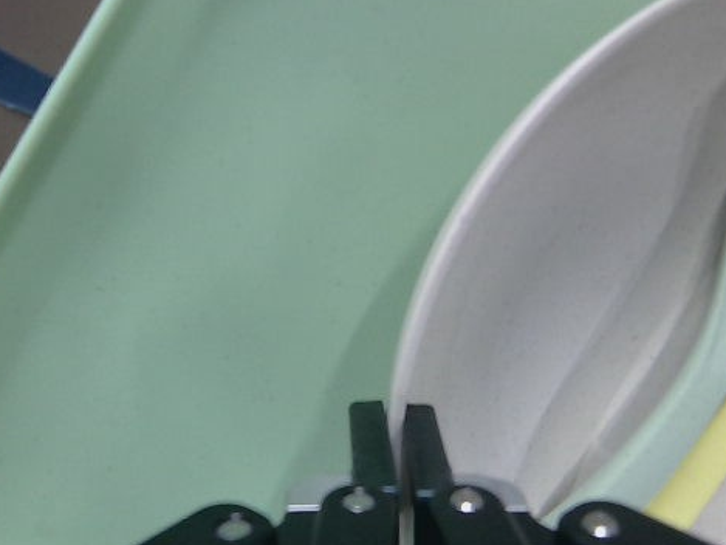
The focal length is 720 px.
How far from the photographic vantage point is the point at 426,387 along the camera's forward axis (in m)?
0.158

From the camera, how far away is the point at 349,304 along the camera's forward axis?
0.615ft

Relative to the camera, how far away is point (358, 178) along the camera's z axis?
17.9 centimetres

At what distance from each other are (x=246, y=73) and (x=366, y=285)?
6.1 centimetres

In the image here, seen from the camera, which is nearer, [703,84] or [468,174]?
[703,84]

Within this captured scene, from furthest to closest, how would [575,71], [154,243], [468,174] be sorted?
[468,174] > [154,243] > [575,71]

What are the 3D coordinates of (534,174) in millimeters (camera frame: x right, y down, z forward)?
(36, -21, 153)

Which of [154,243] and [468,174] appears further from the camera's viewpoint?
[468,174]

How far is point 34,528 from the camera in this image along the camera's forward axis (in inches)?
6.84

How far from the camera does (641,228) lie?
17.3 cm

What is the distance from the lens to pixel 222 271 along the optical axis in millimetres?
173

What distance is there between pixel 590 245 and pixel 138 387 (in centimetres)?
11.2

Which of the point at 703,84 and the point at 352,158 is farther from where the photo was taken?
the point at 352,158

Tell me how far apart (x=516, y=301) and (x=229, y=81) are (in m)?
0.082

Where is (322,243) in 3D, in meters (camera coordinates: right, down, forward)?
(-0.010, -0.007, 0.181)

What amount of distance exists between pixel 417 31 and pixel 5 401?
13.0 cm

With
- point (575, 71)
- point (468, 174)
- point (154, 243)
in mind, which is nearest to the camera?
point (575, 71)

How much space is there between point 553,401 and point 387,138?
0.077m

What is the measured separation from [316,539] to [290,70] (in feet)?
0.352

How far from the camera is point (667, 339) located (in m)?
0.184

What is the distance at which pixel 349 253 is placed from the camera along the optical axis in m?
0.184

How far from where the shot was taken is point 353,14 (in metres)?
0.169

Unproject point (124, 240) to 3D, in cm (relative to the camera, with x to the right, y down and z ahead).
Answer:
(-5.4, -0.7, 16.3)
